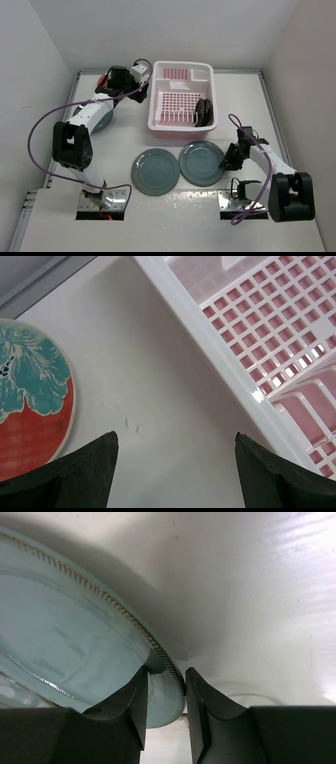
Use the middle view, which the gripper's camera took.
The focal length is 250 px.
Please say if the red plate at (19, 395) is on the left or right of the tool.

Left

How far is it, along the gripper's heading, from the fingertips to the red plate at (19, 395) in centimeters?

~14.5 cm

